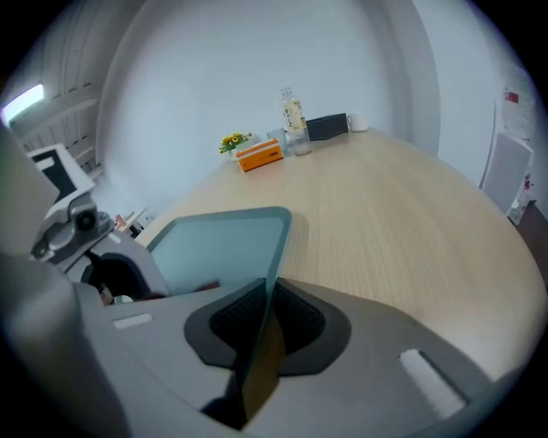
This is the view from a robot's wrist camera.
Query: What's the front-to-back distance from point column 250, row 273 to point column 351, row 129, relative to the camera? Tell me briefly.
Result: 0.375m more distance.
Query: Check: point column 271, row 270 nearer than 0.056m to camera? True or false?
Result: false
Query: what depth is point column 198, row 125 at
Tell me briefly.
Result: That's 0.785m.
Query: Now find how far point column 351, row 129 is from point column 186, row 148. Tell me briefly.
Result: About 1.243m apart.
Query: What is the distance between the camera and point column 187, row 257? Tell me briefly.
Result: The depth is 0.165m.
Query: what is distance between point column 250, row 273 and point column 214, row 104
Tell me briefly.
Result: About 1.060m, straight-line.
